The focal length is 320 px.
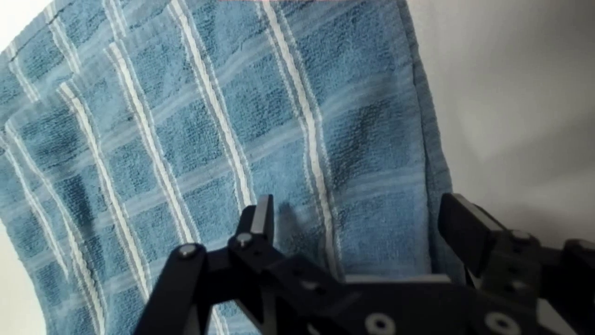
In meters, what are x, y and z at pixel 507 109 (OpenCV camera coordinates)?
(0.101, -0.027, 0.150)

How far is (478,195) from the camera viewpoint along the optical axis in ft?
0.525

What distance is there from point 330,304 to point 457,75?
13.0 centimetres

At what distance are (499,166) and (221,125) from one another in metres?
0.153

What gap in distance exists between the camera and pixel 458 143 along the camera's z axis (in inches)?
6.28

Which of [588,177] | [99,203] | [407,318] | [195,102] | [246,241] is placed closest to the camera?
[407,318]

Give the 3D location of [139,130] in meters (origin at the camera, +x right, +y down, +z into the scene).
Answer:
(-0.109, -0.026, 0.225)

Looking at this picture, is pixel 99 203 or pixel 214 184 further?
pixel 99 203

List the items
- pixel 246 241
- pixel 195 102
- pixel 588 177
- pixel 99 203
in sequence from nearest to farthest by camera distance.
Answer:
pixel 246 241 → pixel 588 177 → pixel 195 102 → pixel 99 203

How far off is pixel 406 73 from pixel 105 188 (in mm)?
229

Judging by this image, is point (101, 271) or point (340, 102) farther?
point (101, 271)

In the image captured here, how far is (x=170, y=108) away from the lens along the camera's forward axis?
0.212 meters

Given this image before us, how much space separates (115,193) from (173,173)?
0.060 metres

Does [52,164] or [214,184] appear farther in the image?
[52,164]

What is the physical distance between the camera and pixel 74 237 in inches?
10.61

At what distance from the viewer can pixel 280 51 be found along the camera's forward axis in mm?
174

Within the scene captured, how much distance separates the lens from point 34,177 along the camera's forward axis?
28.3 centimetres

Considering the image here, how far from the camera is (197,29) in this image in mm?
195

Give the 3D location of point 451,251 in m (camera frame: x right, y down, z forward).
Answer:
(0.080, 0.043, 0.161)

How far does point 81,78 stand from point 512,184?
29.0 centimetres

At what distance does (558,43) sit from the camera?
0.455ft

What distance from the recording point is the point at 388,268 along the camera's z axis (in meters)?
0.167

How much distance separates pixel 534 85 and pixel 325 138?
0.098 metres
